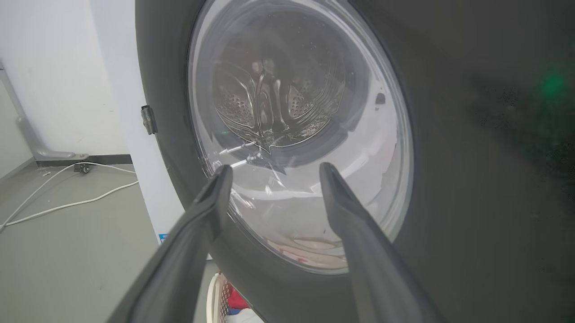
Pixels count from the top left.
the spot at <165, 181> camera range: 46 centimetres
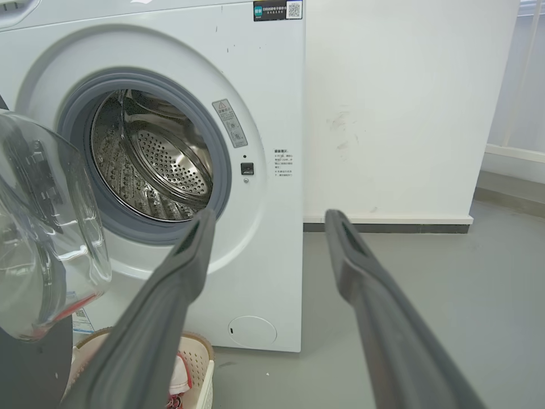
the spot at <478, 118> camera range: 98 centimetres
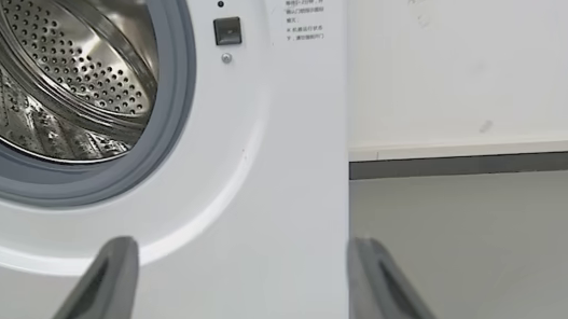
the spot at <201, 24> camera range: 46 centimetres
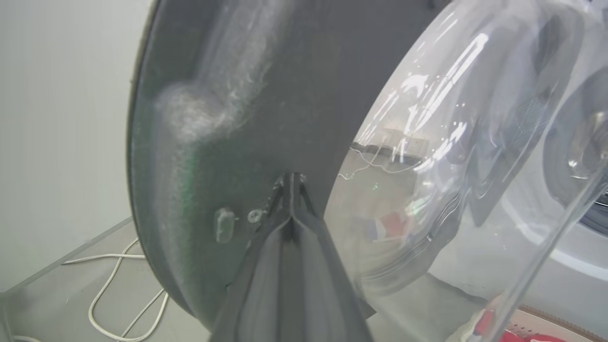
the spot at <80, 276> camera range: 69 centimetres
